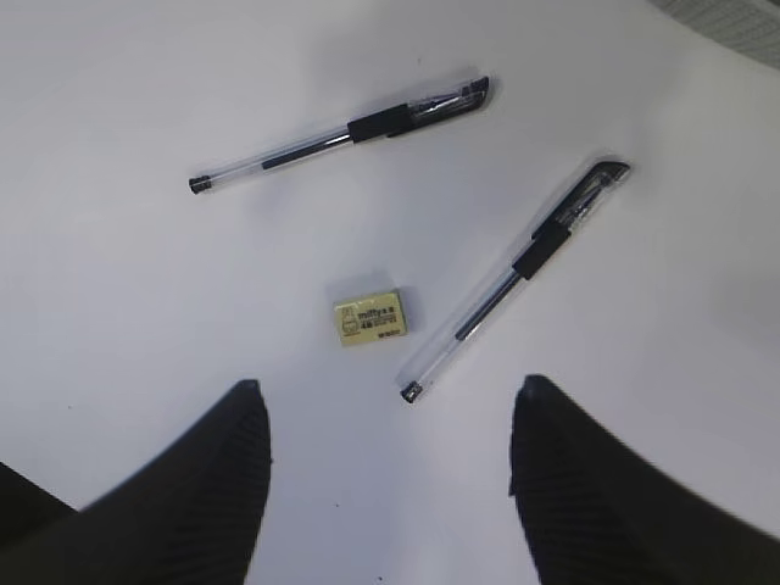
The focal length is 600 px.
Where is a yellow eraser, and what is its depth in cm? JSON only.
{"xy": [372, 317], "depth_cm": 28.7}
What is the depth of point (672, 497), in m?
0.08
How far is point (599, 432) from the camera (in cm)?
9.5
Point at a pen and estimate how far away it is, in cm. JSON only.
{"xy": [605, 173], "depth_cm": 27.5}
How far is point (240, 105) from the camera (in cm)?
29.5
